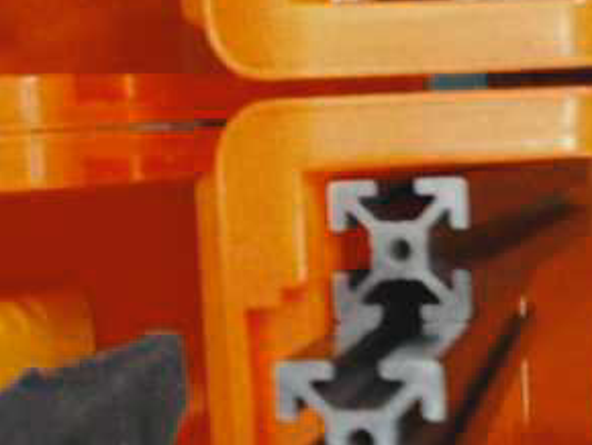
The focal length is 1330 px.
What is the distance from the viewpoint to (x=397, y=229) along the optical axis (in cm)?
18.4

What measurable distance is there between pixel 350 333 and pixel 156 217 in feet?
0.559

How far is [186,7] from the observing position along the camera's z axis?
203 mm

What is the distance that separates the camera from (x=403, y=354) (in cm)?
15.8

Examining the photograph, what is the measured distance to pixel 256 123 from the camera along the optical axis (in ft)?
0.613

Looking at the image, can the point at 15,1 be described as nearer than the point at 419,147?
No

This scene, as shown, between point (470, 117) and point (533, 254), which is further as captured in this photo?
point (533, 254)

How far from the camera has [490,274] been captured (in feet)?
0.656

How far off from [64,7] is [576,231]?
13.1 cm

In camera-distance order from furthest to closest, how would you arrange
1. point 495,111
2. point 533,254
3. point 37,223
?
point 37,223 > point 533,254 > point 495,111

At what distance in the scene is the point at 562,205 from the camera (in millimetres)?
291

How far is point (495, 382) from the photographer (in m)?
0.207

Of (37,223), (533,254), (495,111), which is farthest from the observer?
(37,223)

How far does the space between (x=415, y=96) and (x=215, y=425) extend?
0.195ft

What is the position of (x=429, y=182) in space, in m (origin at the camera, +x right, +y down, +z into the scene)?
(0.018, -0.005, 0.183)

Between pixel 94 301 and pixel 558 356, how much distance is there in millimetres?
113

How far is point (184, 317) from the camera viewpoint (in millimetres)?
349

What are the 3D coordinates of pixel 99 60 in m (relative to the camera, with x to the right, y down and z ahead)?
(-0.048, -0.039, 0.330)

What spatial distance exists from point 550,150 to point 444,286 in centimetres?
2.4

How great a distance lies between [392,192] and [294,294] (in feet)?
0.067

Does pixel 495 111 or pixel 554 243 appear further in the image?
pixel 554 243

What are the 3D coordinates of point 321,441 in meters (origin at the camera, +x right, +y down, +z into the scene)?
(0.003, 0.027, 0.164)

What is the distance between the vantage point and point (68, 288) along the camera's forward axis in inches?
12.06
